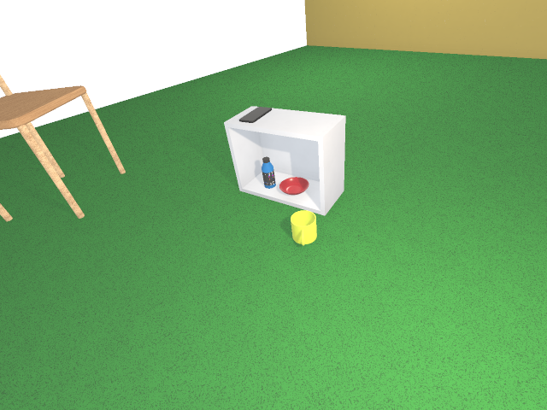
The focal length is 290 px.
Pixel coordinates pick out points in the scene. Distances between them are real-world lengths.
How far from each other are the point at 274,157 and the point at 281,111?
0.243m

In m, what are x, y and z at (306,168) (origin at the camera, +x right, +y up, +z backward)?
(0.143, 0.158, -1.280)

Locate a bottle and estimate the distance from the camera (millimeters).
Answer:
[267, 173], 1242 millimeters

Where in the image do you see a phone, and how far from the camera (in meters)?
(255, 114), 1.142 meters

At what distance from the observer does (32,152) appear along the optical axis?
6.738 ft

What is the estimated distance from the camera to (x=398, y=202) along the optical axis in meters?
1.133

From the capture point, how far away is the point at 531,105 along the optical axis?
65.37 inches

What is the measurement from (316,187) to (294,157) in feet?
0.540

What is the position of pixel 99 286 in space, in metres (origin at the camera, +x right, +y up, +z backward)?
(-0.577, -0.271, -0.978)

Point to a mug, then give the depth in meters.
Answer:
[303,231], 0.962 meters

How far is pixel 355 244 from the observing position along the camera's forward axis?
98.5cm

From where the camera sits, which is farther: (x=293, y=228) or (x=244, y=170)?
(x=244, y=170)

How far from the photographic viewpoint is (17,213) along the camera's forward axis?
1.416 m

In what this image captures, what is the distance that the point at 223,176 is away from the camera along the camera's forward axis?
1.457 m

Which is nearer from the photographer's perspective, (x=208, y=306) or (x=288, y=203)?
(x=208, y=306)

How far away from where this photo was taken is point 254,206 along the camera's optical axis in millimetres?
1227

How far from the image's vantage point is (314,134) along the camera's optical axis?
953mm

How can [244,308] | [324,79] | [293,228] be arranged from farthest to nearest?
1. [324,79]
2. [293,228]
3. [244,308]

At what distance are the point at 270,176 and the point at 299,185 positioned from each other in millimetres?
132

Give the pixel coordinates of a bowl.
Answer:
[294,185]

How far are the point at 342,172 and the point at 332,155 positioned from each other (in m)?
0.152
